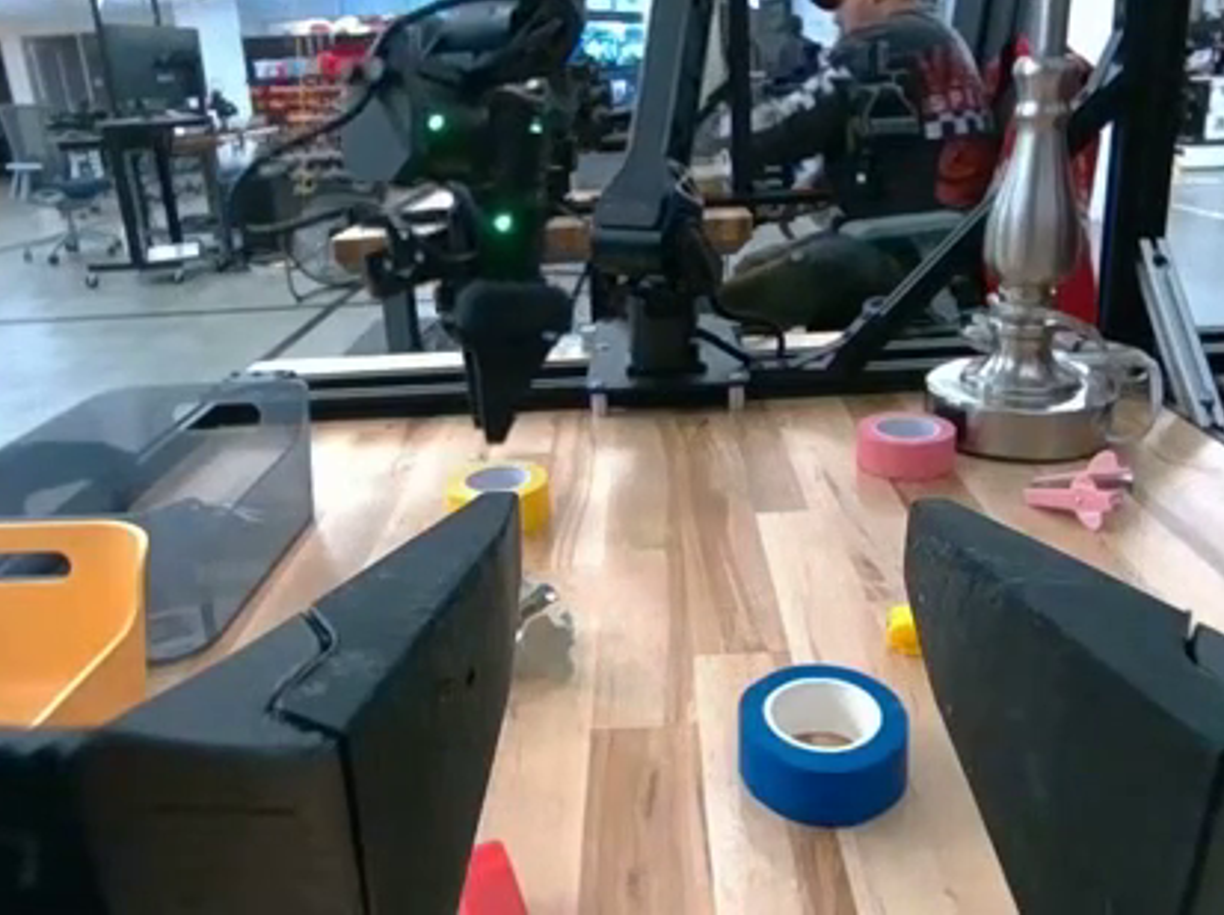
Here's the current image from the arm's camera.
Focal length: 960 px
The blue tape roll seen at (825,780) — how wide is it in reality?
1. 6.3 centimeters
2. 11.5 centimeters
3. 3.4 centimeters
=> 1. 6.3 centimeters
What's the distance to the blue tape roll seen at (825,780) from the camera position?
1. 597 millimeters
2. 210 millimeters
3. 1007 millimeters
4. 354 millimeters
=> 4. 354 millimeters
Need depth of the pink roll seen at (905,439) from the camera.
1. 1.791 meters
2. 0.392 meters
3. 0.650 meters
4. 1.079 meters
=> 3. 0.650 meters
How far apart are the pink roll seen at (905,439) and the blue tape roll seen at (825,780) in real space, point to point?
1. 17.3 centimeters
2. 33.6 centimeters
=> 2. 33.6 centimeters
